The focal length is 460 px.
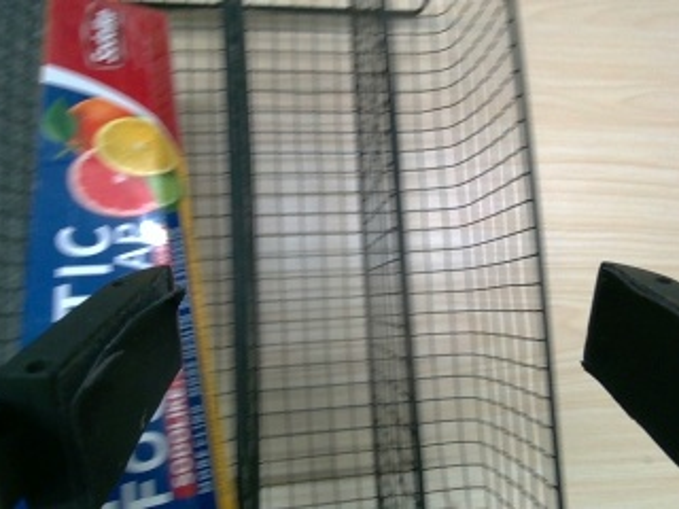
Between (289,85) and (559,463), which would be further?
(289,85)

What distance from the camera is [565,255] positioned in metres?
0.335

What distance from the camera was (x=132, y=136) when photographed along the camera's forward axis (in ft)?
0.533

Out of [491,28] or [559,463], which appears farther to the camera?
[491,28]

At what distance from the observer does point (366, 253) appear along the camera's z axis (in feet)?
1.017

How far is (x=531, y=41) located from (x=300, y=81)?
182 millimetres

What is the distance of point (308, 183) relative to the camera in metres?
0.309

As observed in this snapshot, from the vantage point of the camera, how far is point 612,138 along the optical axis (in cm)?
35.2

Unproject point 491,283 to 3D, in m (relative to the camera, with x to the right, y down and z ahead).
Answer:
(0.107, 0.020, 0.325)

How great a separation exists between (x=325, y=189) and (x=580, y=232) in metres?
0.191

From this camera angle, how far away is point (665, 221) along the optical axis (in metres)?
0.351

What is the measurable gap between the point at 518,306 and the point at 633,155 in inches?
6.01

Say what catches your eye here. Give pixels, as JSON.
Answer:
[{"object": "plastic-wrap box", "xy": [115, 213]}]

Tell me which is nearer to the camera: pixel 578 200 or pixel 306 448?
pixel 306 448

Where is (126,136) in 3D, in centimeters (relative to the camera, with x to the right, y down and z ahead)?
(-7.6, -4.2, 16.2)

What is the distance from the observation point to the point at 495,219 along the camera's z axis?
0.329 m

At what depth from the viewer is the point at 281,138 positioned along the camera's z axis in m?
0.309

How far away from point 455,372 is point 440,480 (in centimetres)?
7.1
